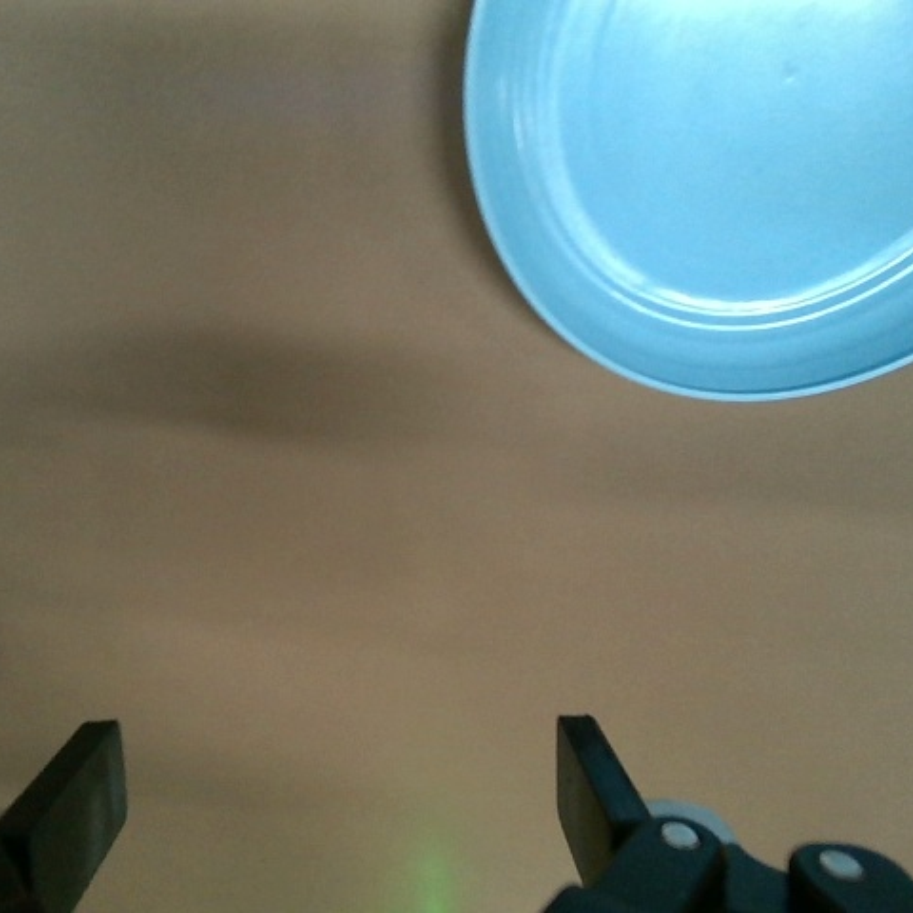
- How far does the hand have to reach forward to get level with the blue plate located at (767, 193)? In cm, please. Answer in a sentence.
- The along-axis distance from the fingertips to the blue plate located at (767, 193) works out to 8.7 cm.
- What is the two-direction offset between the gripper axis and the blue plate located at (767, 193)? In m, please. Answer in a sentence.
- It's 0.133 m to the right and 0.137 m up in the gripper's frame.
